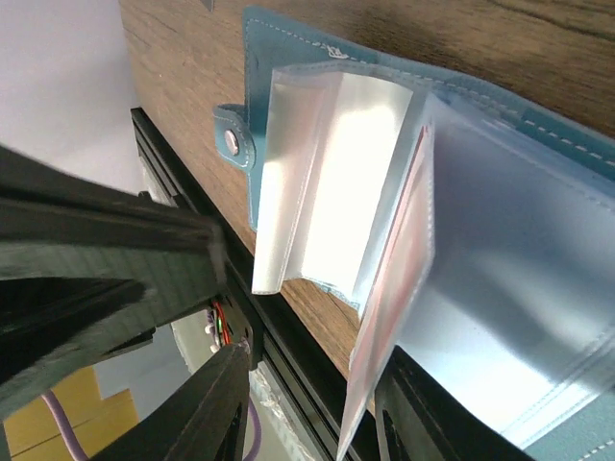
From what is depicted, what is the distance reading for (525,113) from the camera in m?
0.08

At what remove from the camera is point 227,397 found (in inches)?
3.06

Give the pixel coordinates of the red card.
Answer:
[394,288]

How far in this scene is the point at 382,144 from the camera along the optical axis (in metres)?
0.11

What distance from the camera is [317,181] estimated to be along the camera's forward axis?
135 millimetres

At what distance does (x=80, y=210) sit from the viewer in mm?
75

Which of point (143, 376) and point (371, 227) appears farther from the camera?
point (143, 376)

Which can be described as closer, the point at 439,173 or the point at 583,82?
the point at 583,82

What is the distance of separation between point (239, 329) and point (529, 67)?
28.7cm

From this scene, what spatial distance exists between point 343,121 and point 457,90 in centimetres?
3.5

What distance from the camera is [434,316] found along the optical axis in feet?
0.37

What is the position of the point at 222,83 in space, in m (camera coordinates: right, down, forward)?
(-0.051, -0.091, 0.230)

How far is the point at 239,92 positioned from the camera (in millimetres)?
213

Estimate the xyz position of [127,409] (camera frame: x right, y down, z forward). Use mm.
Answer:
(-1561, 1570, 3251)

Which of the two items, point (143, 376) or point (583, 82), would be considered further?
point (143, 376)

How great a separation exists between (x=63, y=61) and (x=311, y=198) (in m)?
0.48

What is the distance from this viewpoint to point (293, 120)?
11.8 centimetres

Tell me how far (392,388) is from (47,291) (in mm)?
91
